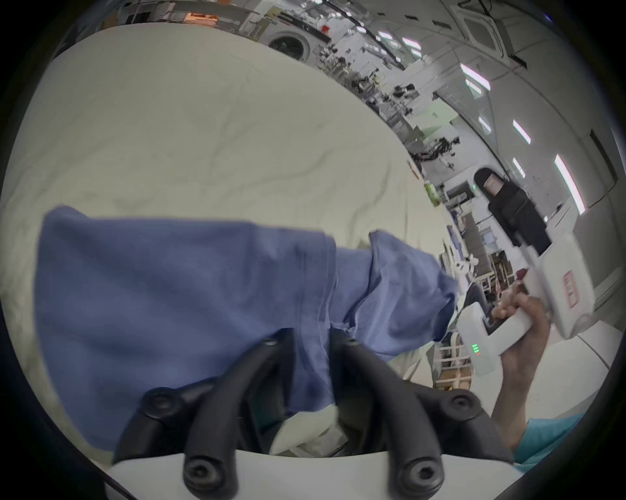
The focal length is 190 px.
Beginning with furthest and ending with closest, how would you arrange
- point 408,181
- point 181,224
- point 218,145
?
point 408,181 > point 218,145 > point 181,224

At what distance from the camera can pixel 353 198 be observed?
0.838 feet

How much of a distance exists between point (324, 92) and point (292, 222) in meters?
0.528

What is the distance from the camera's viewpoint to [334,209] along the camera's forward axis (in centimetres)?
21.8

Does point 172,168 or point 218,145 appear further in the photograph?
point 218,145

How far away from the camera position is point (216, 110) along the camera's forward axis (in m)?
0.154

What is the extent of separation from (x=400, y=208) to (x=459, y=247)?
208.2 cm

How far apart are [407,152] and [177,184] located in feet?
4.105

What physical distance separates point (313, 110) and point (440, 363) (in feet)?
8.386

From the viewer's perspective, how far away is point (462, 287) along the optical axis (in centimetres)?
53.1

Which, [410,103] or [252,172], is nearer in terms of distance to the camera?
[252,172]

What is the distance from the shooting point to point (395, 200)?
0.371 meters

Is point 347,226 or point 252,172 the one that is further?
point 347,226

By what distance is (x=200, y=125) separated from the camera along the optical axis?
0.136m

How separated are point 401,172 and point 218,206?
581 mm

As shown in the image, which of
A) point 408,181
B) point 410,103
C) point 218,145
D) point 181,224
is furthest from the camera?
point 410,103

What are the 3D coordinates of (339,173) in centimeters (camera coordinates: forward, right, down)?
(25.8, 3.9, -11.5)

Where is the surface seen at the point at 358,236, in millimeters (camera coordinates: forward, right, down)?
(229, 57, -18)

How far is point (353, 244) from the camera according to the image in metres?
0.216

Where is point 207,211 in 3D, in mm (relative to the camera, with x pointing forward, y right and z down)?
(122, -79, -29)

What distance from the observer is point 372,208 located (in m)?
0.283

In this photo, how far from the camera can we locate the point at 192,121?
0.431ft

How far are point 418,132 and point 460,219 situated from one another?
2861 mm
